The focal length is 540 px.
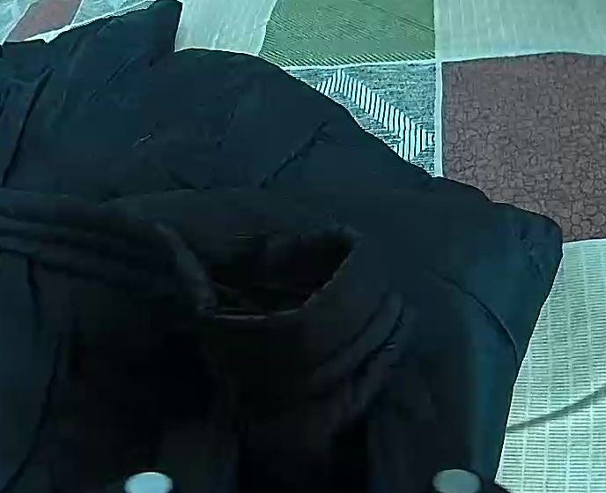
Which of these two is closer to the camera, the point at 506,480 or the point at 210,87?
the point at 506,480

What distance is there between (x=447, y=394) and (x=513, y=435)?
3.8 cm

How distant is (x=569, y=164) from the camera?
18.6 cm

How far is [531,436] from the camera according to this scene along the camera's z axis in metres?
0.139

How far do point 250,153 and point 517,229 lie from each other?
10.7 cm

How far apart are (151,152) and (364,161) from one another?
0.095 metres

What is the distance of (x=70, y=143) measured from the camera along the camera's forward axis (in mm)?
259

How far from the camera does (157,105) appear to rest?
247mm

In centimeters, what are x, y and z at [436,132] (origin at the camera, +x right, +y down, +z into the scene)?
(5.6, -4.7, 21.7)

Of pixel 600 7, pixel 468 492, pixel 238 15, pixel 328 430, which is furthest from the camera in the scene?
pixel 238 15

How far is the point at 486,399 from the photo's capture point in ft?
0.409

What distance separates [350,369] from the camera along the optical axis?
10.1 centimetres

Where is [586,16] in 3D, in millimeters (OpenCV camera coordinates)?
(146, -118, 232)

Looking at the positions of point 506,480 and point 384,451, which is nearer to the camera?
point 384,451

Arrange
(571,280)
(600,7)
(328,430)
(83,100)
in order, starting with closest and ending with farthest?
(328,430) < (571,280) < (600,7) < (83,100)

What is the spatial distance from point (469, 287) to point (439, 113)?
0.111m

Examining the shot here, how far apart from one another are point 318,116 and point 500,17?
0.404 ft

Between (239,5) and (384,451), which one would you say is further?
(239,5)

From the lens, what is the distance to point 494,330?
0.434 feet

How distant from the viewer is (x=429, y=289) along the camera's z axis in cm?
13.4

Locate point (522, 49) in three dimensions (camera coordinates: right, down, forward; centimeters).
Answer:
(10.4, -9.3, 23.0)

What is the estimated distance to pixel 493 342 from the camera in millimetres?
131

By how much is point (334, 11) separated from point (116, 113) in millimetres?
137
